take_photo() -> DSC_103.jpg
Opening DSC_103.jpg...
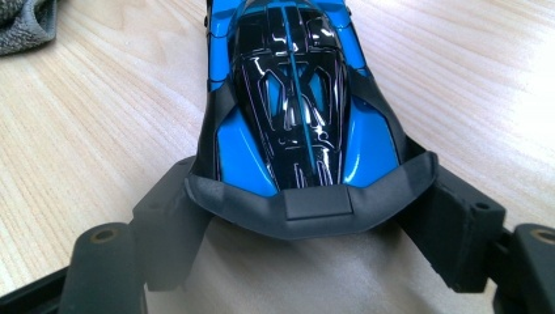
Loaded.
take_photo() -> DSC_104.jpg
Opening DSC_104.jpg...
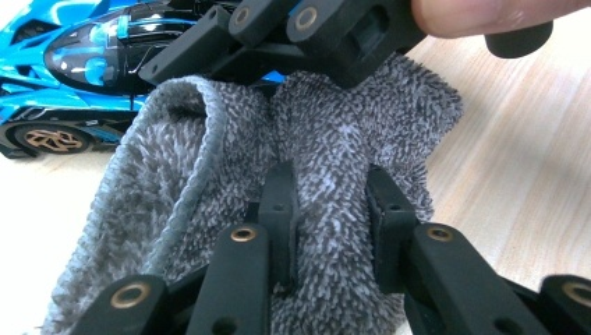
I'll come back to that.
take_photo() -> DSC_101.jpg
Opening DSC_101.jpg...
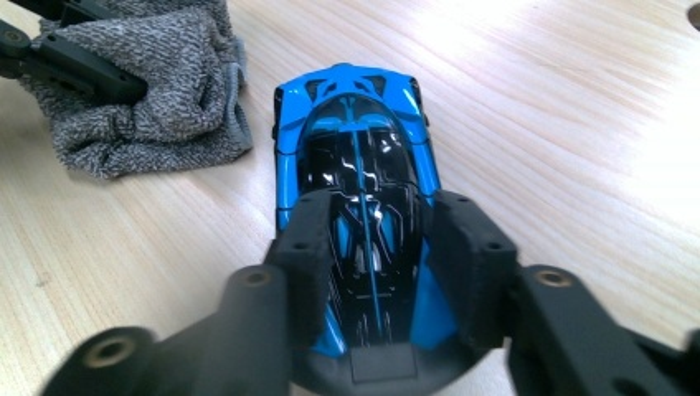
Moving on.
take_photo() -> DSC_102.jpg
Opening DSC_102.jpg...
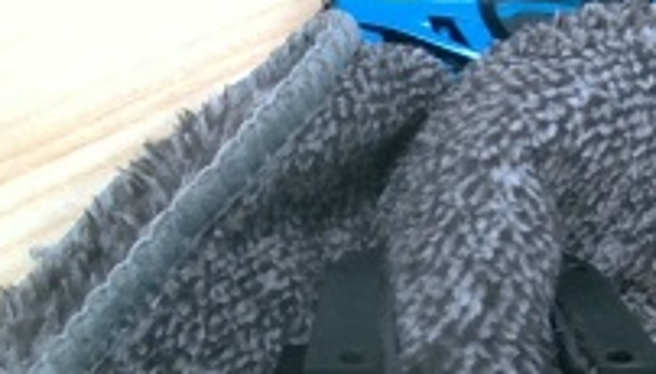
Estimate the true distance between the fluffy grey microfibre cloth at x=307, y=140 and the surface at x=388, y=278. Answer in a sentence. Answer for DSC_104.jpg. distance from the fluffy grey microfibre cloth at x=307, y=140 to the surface at x=388, y=278 is roughly 4 cm
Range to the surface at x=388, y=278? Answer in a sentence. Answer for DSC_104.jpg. The depth at the surface at x=388, y=278 is 7 cm.
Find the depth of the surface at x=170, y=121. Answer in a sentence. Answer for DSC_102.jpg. The distance from the camera to the surface at x=170, y=121 comes out to 15 cm.
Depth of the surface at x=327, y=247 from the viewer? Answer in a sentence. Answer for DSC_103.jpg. The surface at x=327, y=247 is at a depth of 10 cm.
